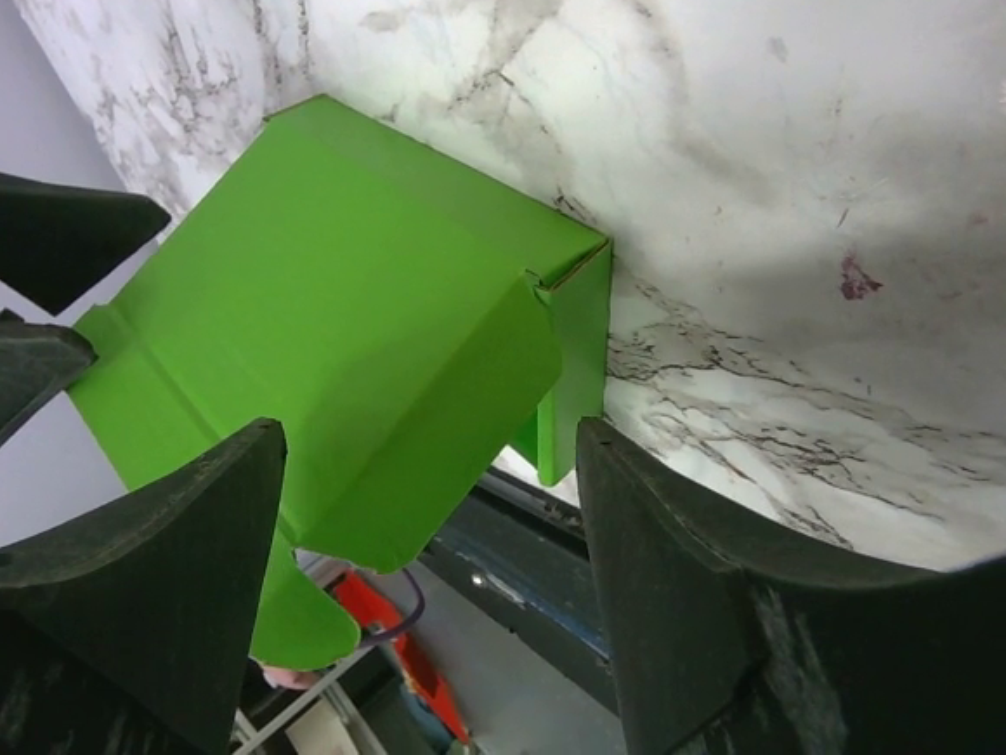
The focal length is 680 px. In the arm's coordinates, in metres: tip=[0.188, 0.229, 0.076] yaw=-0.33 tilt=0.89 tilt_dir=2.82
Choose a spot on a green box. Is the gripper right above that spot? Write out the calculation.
Green box: pixel (365, 294)
Going straight down, the gripper lands at: (497, 383)
Offset right in the image ~ -0.041 m
Offset up in the image ~ 0.003 m
Image right, in the arm's axes = (cos(yaw), sin(yaw)) = (cos(-0.33), sin(-0.33)) = (0.946, -0.324)
Image up, in the arm's axes = (-sin(yaw), cos(yaw)) = (0.324, 0.946)
Move = offset right * image right + offset up * image up = -0.041 * (0.946, -0.324) + 0.003 * (0.324, 0.946) = (-0.038, 0.016) m
Target = tip + move = (0.188, 0.229) + (-0.038, 0.016) = (0.150, 0.245) m
Distance to move = sqrt((-0.038)**2 + 0.016**2) = 0.041 m
Lined up (within 0.02 m)? 0.041 >= 0.02, so no
